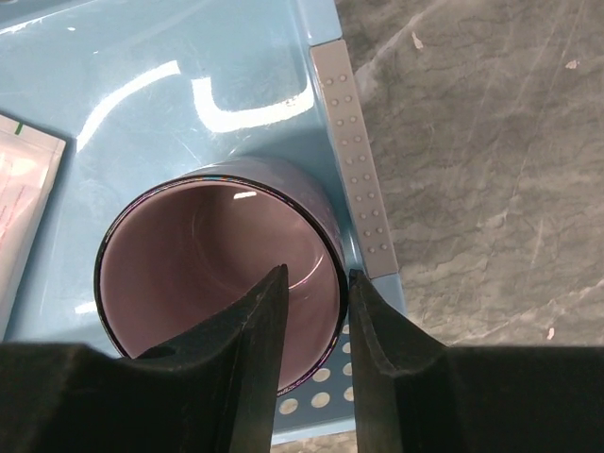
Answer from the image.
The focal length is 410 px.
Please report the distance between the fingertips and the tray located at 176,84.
That's about 12.7 centimeters.
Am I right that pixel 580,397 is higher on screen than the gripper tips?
No.
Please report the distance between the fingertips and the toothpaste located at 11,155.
That's about 17.8 centimeters.
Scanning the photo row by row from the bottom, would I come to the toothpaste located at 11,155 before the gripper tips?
No.
